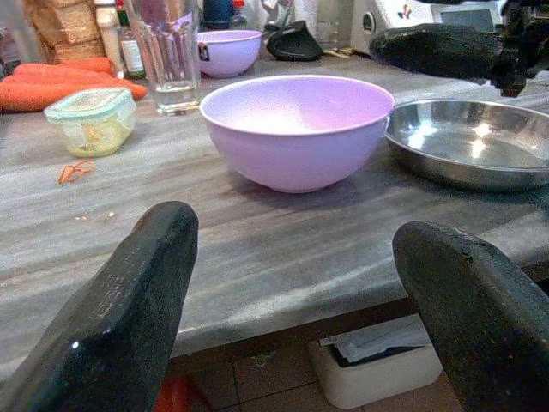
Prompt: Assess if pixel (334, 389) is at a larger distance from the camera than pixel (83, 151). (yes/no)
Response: yes

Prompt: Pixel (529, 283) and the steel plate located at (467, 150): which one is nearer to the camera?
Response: pixel (529, 283)

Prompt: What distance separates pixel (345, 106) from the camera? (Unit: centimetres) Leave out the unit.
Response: 30

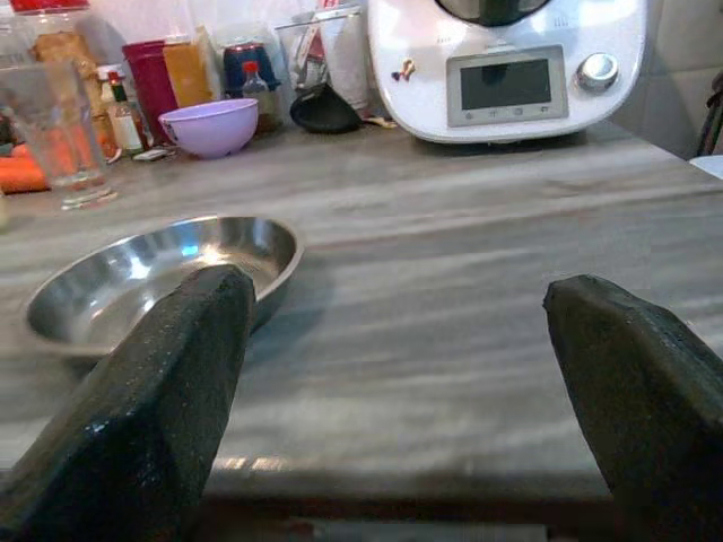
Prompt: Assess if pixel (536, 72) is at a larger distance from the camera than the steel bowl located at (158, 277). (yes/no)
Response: yes

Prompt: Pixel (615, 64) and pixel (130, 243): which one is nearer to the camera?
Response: pixel (130, 243)

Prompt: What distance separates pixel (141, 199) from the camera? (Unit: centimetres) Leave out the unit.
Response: 52

